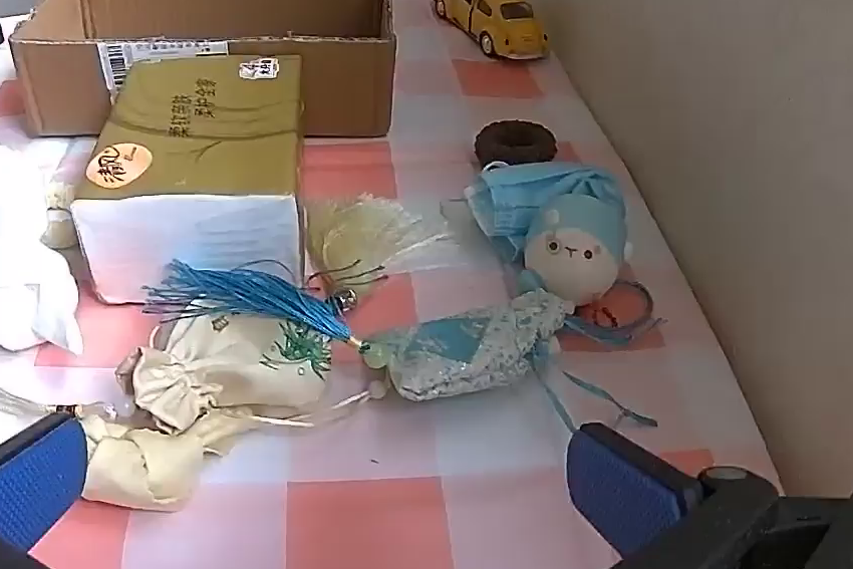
open gripper how much for the tissue pack?
1: 0.093 metres 2: 0.048 metres 3: 0.025 metres
-> 1
Next, the distance between the cardboard box seen at column 106, row 18 and the tissue pack seen at column 191, row 177.
1: 0.169 metres 2: 0.468 metres 3: 0.282 metres 4: 0.778 metres
-> 3
Pick the nearer of the tissue pack and the cardboard box seen at column 106, row 18.
1: the tissue pack 2: the cardboard box
-> 1
